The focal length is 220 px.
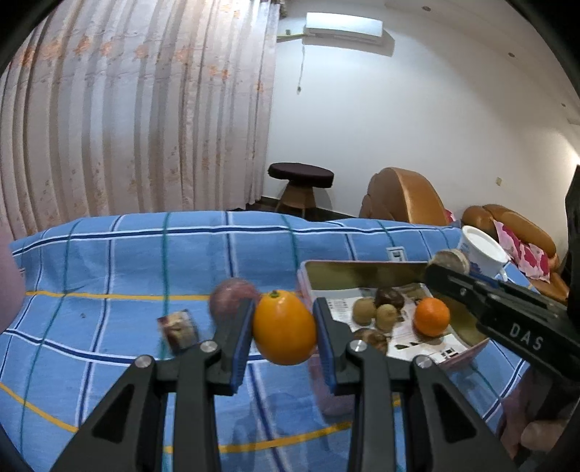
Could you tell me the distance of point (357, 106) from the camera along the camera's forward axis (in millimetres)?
1890

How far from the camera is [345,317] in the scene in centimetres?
23.0

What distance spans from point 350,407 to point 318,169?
6.947 feet

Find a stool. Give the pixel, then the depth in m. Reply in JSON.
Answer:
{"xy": [300, 183], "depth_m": 1.911}

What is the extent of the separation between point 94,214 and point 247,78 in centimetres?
163.0

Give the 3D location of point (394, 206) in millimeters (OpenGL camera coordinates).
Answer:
(684, 261, -1229)

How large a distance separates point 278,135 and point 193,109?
51.71 inches

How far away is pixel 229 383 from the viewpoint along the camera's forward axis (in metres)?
0.067

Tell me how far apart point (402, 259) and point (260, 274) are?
0.684 ft

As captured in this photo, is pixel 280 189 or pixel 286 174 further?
pixel 280 189

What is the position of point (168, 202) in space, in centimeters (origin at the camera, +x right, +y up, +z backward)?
(-67.9, 27.4, -116.8)

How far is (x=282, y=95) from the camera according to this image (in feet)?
6.570

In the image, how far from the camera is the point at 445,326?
18.9 cm

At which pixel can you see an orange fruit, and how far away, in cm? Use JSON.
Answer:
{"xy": [284, 328], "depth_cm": 9.8}

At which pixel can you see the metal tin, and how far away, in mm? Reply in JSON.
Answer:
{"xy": [362, 269], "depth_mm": 254}

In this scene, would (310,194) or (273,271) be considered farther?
(310,194)

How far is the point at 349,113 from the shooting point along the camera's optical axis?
76.81 inches

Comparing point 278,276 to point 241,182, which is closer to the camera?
point 278,276

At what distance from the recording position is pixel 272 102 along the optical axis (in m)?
2.057

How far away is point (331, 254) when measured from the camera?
27.4 cm
